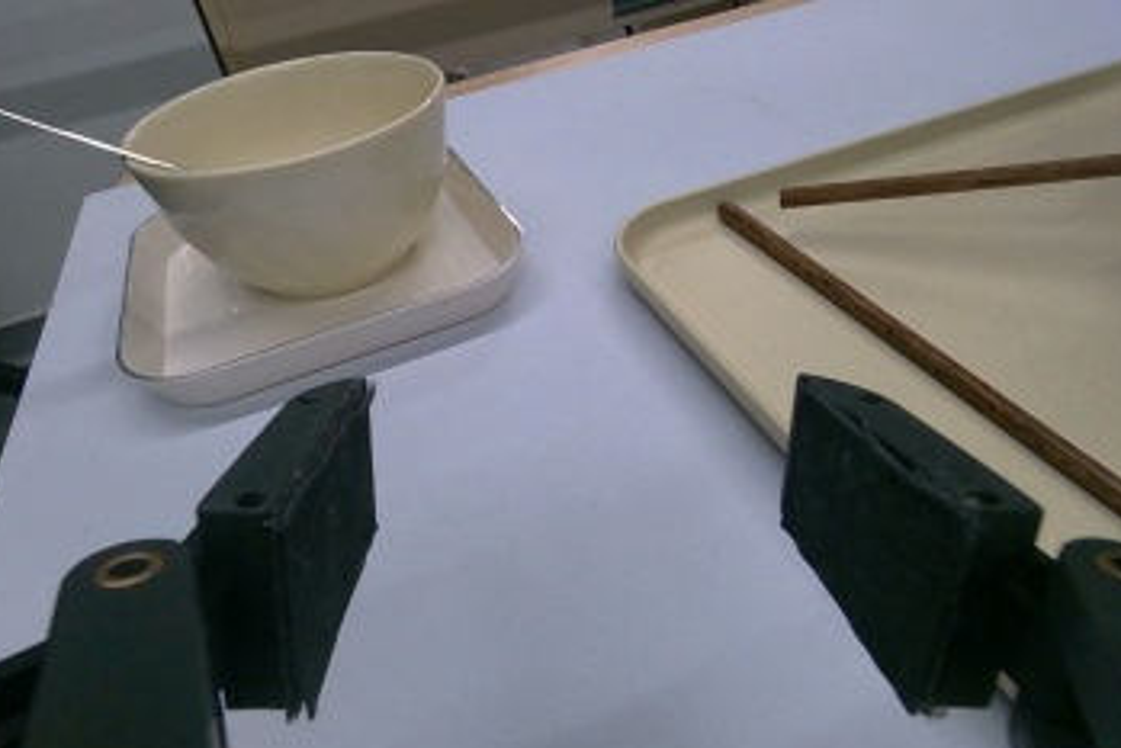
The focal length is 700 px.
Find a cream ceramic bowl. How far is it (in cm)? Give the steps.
Pixel: (297, 181)
Edges: (152, 196), (442, 160)
Span in the image = sqrt((442 - 152)**2 + (196 - 160)**2) = 292 px
Real span ~ 10.1 cm
Distance = focal length * real span / span in the image = 700 * 10.1 / 292 = 24.2 cm
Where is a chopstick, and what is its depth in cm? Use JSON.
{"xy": [1100, 483], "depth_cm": 16.1}
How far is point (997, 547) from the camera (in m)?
0.069
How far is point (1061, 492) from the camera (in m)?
0.165
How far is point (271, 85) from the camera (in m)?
0.305
